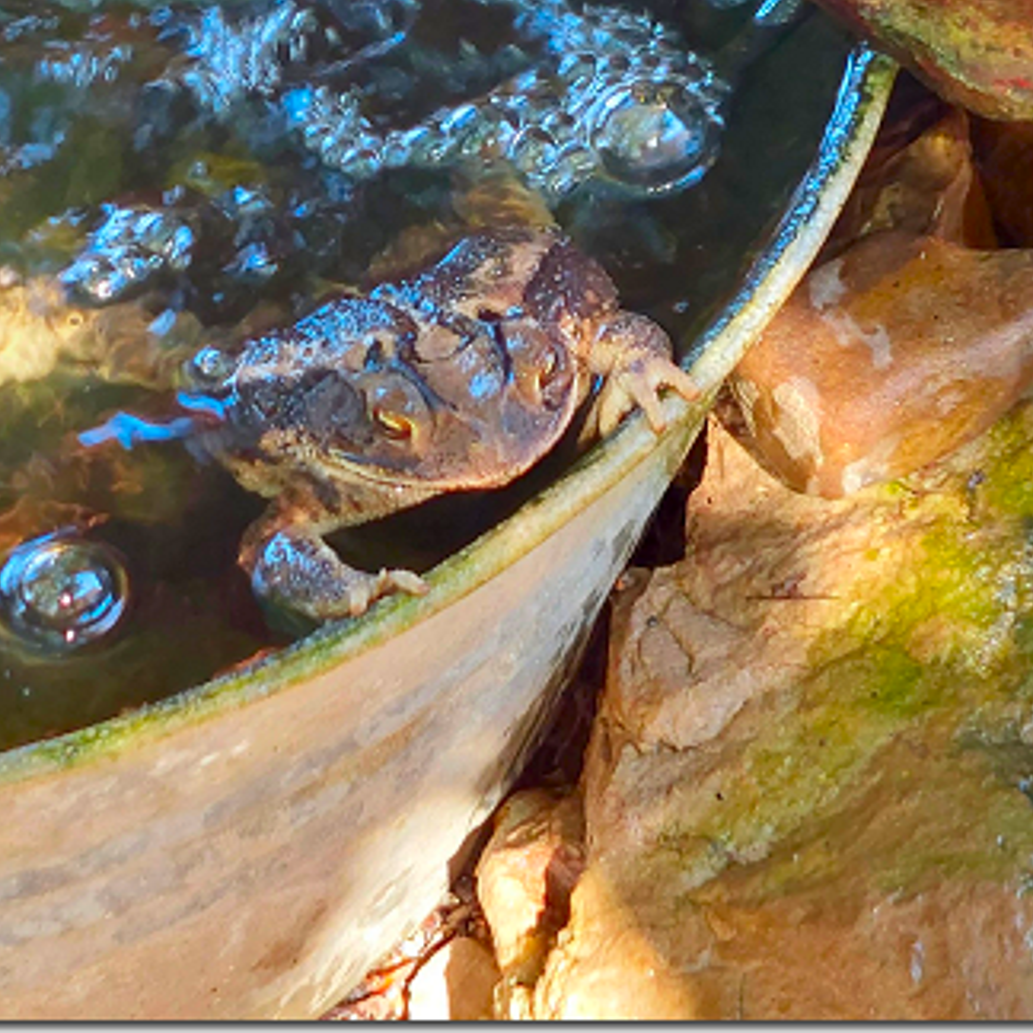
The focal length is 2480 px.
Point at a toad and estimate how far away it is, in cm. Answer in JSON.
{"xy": [422, 403], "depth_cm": 45.7}
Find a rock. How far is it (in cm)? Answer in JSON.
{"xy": [843, 754], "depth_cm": 52.9}
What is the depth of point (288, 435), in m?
0.469
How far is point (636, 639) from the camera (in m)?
0.558
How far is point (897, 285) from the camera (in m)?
0.541
